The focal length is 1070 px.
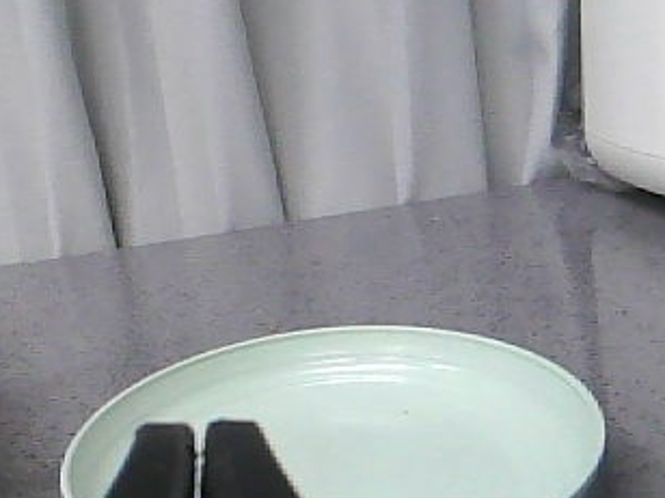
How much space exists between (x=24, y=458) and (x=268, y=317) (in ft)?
0.606

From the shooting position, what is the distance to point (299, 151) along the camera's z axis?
80.9 cm

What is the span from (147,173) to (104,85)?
0.074m

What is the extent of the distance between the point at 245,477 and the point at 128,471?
1.1cm

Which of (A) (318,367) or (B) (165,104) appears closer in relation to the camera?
(A) (318,367)

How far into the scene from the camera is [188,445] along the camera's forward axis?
0.110m

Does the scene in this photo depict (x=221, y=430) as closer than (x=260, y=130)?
Yes

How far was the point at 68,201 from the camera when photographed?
779 millimetres

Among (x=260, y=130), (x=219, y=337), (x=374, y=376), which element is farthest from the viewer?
(x=260, y=130)

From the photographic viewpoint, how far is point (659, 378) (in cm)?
48.7

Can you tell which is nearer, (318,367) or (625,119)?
(318,367)

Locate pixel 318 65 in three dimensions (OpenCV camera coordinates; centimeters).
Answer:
(-1.0, -13.7, 79.8)

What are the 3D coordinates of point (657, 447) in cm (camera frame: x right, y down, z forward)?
(12.2, 7.6, 42.9)

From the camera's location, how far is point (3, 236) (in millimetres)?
791

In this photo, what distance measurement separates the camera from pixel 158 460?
103 millimetres

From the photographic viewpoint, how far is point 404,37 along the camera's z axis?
0.781m

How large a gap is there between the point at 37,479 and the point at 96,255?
0.349 m

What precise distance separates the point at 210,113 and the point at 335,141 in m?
0.099

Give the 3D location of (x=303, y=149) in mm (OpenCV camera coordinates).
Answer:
(-22, -75, 809)

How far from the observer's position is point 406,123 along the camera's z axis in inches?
31.59

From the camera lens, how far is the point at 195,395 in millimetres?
472

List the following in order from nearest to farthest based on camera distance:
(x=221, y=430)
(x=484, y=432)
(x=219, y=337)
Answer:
(x=221, y=430), (x=484, y=432), (x=219, y=337)
